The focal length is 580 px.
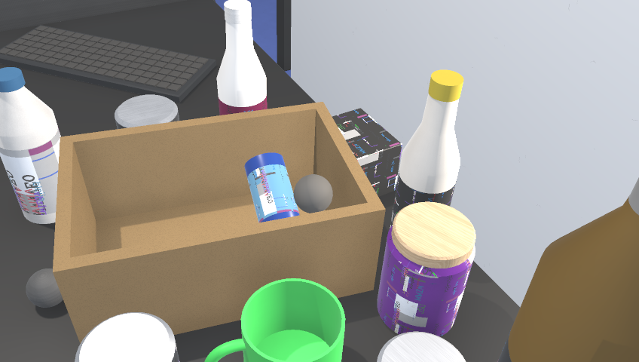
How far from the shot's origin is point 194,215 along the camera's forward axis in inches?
27.86

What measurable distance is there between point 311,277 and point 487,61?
45.7cm

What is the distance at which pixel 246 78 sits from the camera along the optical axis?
2.216ft

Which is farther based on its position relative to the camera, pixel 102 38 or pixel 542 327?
pixel 102 38

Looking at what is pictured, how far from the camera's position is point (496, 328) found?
1.964 ft

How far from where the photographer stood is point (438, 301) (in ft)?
1.766

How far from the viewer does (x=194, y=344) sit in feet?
1.872

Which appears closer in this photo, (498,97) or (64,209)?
(64,209)

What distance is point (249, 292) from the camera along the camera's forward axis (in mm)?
571

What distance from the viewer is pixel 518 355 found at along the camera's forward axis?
38.0 cm

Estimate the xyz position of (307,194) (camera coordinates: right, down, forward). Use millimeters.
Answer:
(-12, 14, 607)

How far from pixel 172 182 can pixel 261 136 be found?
119 millimetres

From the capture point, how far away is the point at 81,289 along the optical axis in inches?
19.76

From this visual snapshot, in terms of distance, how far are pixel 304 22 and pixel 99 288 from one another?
0.961 m

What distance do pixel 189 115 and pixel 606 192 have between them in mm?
593

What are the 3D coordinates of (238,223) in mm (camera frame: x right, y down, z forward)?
(-98, 52, 699)

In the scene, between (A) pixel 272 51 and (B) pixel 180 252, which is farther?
(A) pixel 272 51

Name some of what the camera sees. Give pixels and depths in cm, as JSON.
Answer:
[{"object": "ball", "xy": [44, 289], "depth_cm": 57.3}, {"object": "bottle", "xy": [29, 147], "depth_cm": 62.2}, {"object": "jar", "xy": [425, 268], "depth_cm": 51.7}]
